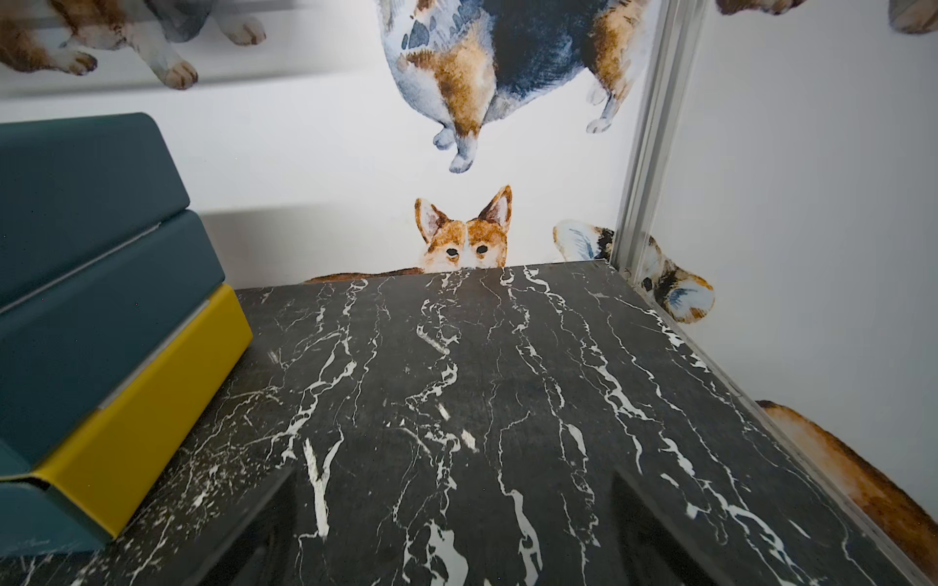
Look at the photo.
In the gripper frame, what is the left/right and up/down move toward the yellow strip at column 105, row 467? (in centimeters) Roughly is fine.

23 centimeters to the left, then 10 centimeters down

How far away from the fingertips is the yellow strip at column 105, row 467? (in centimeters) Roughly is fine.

26 centimeters

